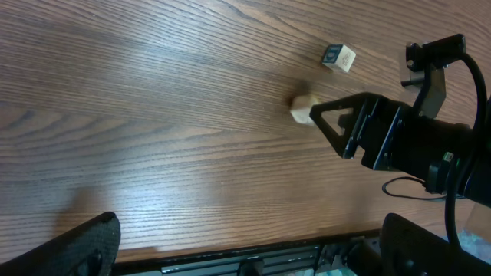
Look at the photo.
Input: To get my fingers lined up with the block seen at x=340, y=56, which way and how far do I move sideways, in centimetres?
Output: It comes to 13.5cm right.
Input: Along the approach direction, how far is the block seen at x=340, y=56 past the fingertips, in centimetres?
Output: 30.1cm forward.
